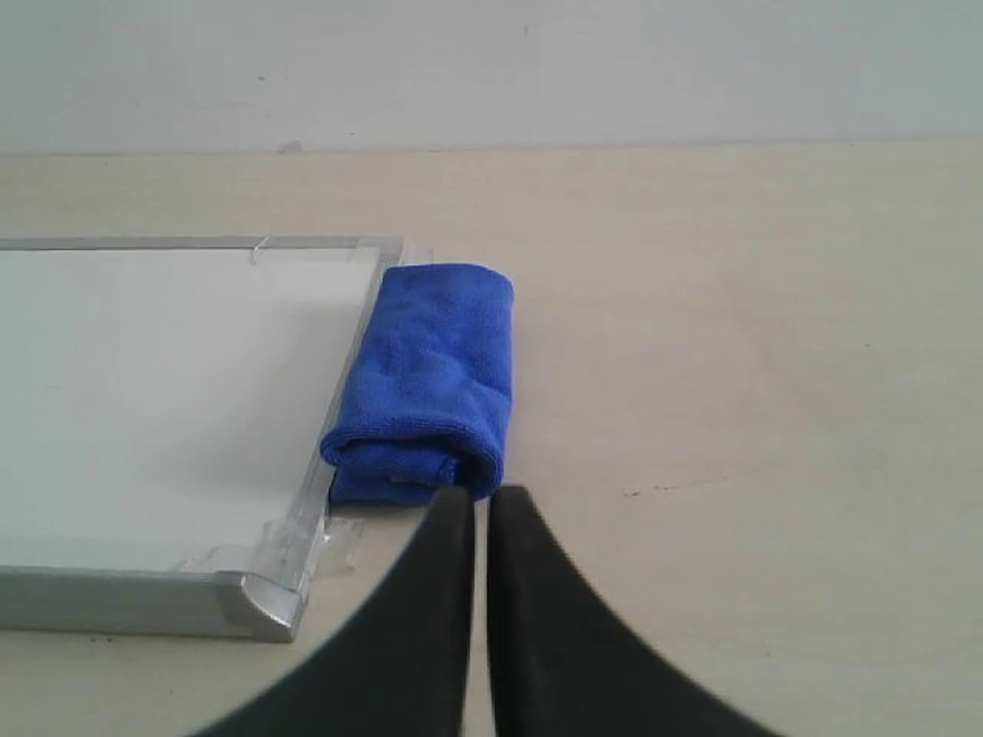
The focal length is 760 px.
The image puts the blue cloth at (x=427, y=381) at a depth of 364 millimeters.
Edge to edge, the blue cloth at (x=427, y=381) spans 84 millimeters.
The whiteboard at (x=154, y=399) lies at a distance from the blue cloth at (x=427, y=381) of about 160 millimeters.
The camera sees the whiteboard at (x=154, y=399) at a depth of 412 millimeters.
